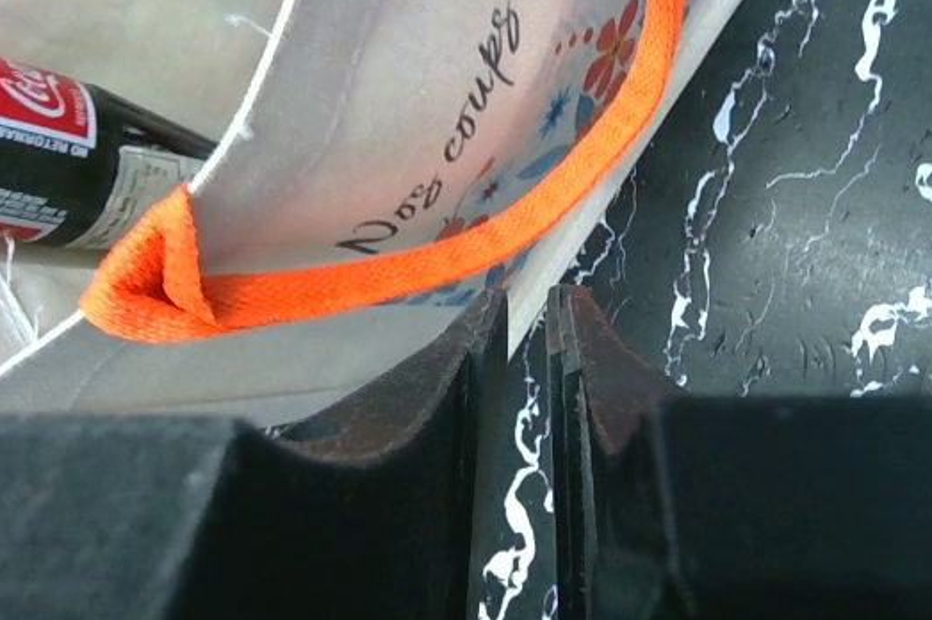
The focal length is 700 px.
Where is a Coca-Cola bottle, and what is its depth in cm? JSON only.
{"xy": [84, 159], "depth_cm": 22.7}
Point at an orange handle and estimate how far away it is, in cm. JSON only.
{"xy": [150, 293], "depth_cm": 14.6}
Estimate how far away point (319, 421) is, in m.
0.076
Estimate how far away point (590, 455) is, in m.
0.081
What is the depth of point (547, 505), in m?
0.365
